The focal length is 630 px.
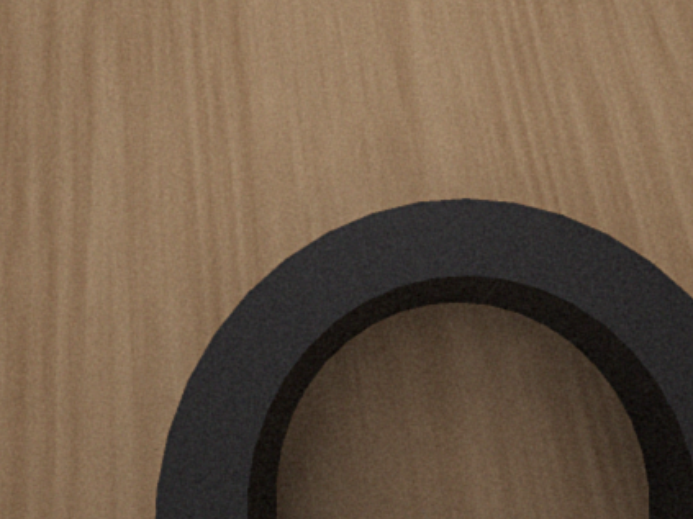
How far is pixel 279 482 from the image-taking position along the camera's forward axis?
133 mm

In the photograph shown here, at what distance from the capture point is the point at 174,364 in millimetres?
142

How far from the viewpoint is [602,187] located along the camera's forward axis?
143 mm

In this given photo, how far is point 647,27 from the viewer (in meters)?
0.154

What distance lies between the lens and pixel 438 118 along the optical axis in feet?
0.501

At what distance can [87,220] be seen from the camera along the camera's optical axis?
154 mm

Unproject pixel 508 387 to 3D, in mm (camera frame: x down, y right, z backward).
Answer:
(27, 35, -133)

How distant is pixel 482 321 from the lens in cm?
13.8

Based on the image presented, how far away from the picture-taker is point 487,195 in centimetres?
14.6

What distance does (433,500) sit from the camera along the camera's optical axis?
0.423 feet

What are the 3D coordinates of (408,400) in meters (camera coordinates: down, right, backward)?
(0.030, 0.014, -0.135)
